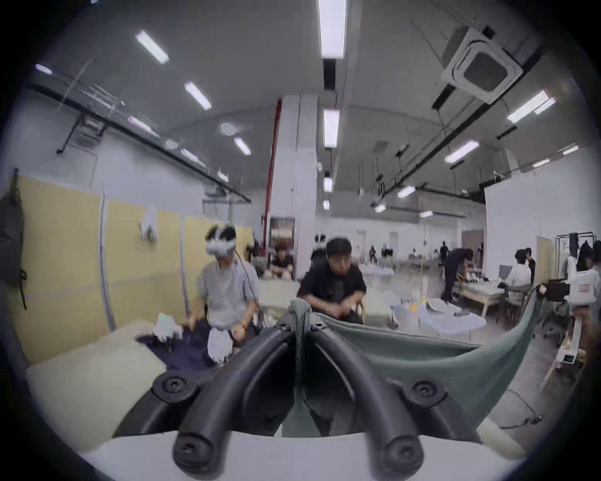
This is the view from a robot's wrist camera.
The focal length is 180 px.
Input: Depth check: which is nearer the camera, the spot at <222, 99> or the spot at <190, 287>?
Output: The spot at <190, 287> is in front.
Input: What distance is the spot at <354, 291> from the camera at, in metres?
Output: Roughly 1.52 m.
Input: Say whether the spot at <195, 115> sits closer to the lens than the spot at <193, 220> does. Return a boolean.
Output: false
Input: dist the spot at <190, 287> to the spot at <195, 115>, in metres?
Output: I get 5.78 m.
